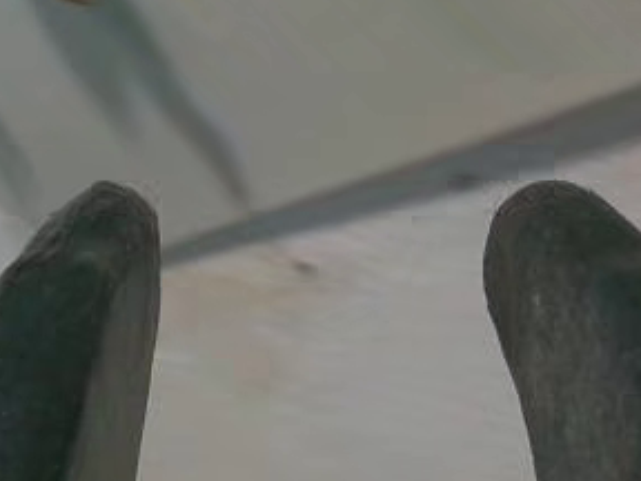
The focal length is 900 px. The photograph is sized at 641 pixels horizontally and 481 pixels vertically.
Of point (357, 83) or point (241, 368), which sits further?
point (241, 368)

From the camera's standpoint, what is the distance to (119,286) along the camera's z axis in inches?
2.92

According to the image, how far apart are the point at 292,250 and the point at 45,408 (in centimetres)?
14.1

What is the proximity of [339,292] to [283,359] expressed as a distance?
3.9cm

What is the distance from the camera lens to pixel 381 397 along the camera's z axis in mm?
225

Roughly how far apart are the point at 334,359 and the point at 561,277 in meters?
0.140

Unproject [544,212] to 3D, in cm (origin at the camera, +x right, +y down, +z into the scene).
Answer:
(2.4, -0.3, 9.9)

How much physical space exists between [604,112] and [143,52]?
8.8cm

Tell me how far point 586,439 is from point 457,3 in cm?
7.6

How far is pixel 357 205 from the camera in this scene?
0.591 ft

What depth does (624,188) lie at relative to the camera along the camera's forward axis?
150 mm

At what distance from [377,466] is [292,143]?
0.353 ft

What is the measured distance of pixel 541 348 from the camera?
9.2 centimetres

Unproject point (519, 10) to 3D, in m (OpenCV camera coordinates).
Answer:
(0.029, -0.034, 0.132)

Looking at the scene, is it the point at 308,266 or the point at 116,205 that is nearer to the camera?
the point at 116,205

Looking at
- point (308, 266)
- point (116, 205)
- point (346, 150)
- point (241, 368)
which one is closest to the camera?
point (116, 205)

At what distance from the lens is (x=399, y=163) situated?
0.546 ft

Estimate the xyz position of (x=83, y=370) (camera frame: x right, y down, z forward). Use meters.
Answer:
(-0.017, 0.009, 0.065)

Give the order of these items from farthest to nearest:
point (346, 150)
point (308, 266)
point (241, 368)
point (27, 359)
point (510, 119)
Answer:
point (241, 368)
point (308, 266)
point (346, 150)
point (510, 119)
point (27, 359)

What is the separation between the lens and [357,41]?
5.87 inches

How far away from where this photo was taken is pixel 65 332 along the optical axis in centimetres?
6.7

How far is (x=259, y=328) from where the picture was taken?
0.230 m

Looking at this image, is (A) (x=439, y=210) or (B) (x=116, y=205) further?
(A) (x=439, y=210)
